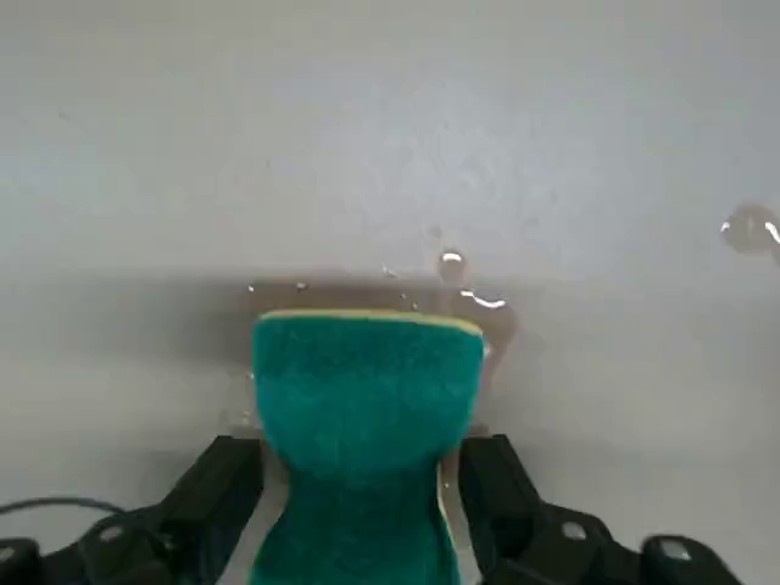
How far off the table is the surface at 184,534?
roughly 2.9 in
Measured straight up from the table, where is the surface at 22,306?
roughly 0.0 in
